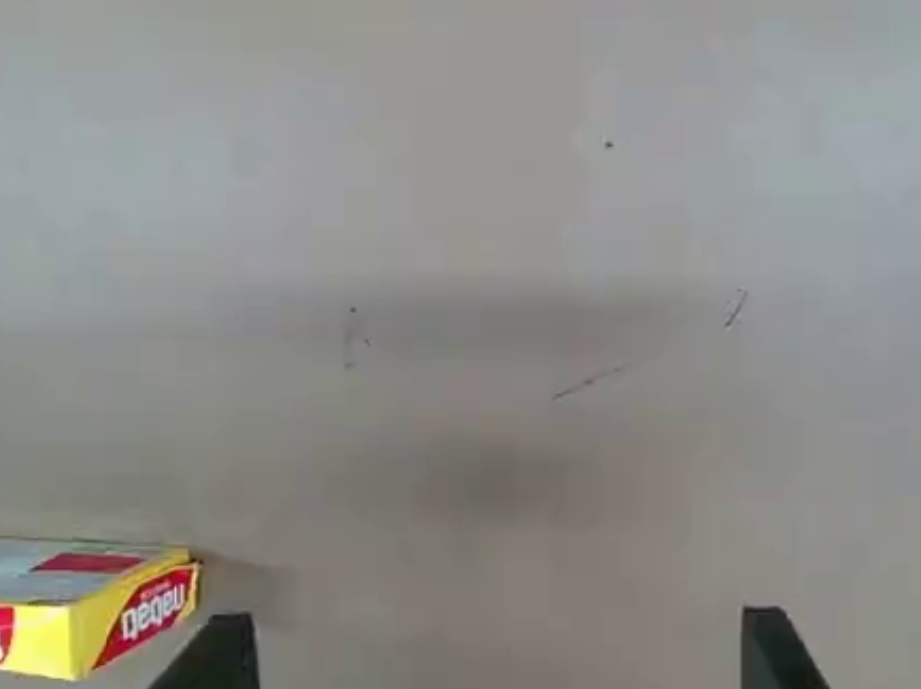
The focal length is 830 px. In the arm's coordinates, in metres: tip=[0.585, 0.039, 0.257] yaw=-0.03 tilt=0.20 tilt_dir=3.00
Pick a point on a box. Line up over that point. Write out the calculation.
Box: pixel (30, 607)
Where the gripper would land: (636, 393)
Offset right in the image ≈ -0.273 m
Offset up in the image ≈ -0.093 m
Image right, in the arm's axes = (cos(yaw), sin(yaw)) = (cos(-0.03), sin(-0.03)) = (1.000, -0.030)
Image up, in the arm's axes = (-sin(yaw), cos(yaw)) = (0.030, 1.000)
Move = offset right × image right + offset up × image up = -0.273 × (1.000, -0.030) + (-0.093) × (0.030, 1.000) = (-0.276, -0.085) m
Target = tip + move = (0.585, 0.039) + (-0.276, -0.085) = (0.309, -0.046) m
Length of the move = √((-0.276)² + (-0.085)²) = 0.289 m
Lined up to begin with (within 0.02 m)? 0.289 ≥ 0.02, so no
